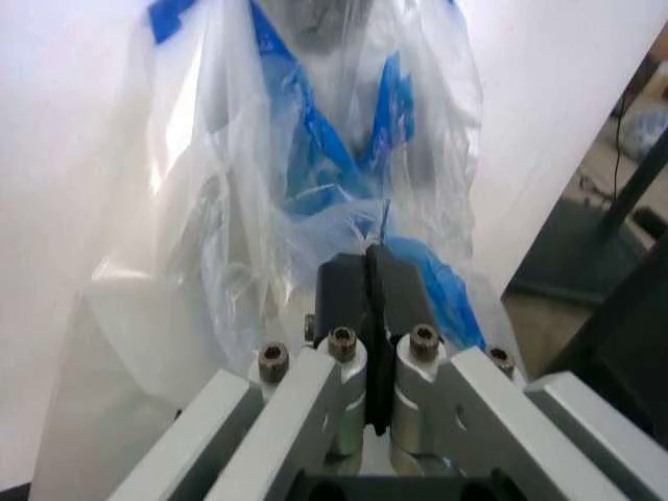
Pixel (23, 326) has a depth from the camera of 31.1 cm.
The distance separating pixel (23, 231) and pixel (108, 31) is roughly 14.5 cm.
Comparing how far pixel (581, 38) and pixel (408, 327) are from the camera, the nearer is pixel (408, 327).
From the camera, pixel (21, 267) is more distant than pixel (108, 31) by 5.7 cm.
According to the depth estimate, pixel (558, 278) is 99.8 cm from the camera.
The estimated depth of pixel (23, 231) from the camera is 26.9 cm.
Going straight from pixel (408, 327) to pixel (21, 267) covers 34.2 cm.
